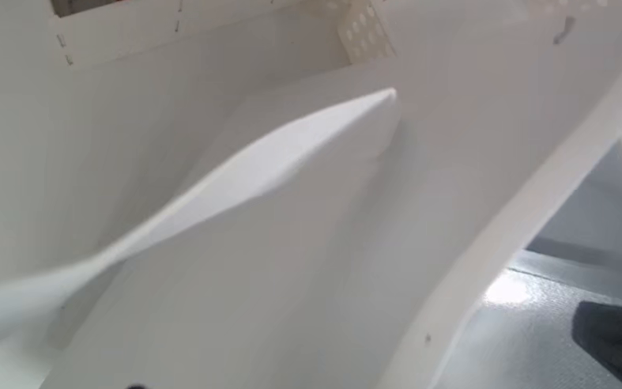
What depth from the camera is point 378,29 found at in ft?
1.228

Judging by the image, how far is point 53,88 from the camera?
0.371 m

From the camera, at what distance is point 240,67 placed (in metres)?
0.414

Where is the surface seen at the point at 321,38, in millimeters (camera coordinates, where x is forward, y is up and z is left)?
(437, 124, -7)

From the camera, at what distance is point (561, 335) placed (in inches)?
7.46

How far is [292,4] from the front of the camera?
427 mm

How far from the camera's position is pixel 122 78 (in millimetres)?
387

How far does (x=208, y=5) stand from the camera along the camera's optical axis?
356mm

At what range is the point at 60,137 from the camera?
0.371 meters

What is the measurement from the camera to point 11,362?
13.94 inches
